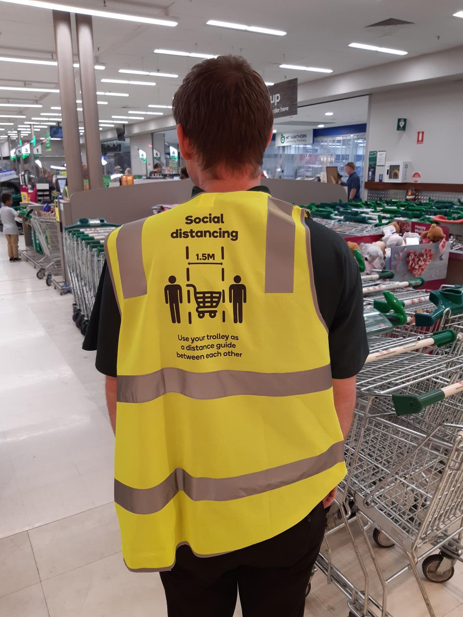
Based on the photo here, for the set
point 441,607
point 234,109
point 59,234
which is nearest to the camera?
point 234,109

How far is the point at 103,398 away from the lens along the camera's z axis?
3947mm

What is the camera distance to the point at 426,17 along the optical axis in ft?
28.0

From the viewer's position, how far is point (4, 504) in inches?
104

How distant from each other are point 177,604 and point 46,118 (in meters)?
26.1

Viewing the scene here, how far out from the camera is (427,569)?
212 centimetres

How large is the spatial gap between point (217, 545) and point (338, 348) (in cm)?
50

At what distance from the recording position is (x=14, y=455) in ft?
10.3

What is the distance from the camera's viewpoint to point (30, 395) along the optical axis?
4004 mm

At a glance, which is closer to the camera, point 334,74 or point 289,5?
point 289,5

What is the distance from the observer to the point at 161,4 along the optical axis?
7.89 metres

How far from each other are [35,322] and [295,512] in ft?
18.4

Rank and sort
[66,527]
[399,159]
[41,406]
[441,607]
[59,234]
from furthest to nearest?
[399,159] → [59,234] → [41,406] → [66,527] → [441,607]

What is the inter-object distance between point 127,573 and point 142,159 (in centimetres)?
2537

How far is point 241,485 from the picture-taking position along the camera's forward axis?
100 centimetres

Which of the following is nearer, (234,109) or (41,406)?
(234,109)

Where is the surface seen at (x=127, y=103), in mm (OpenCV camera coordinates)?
(-4168, -8199, 19000)

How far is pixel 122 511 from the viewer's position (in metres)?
1.05

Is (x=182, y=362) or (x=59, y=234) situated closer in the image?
(x=182, y=362)

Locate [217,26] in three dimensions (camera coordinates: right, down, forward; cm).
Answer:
(-27, -539, 906)

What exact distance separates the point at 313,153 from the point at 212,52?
17122mm

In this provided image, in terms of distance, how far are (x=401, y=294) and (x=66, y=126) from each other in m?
7.22

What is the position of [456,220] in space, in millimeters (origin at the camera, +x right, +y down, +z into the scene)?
(2483, -969, 5234)
